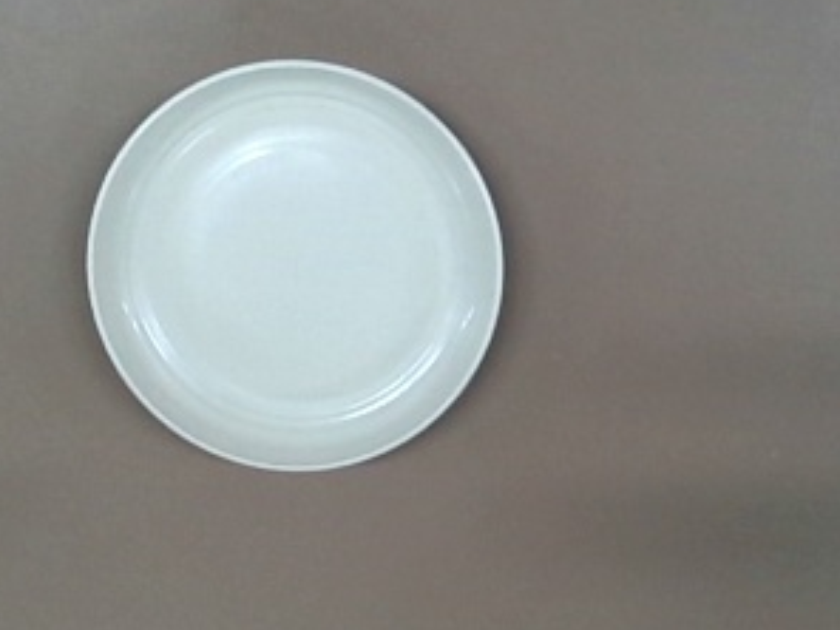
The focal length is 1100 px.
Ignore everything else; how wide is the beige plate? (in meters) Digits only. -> 0.200
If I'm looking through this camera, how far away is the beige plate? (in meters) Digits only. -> 0.544
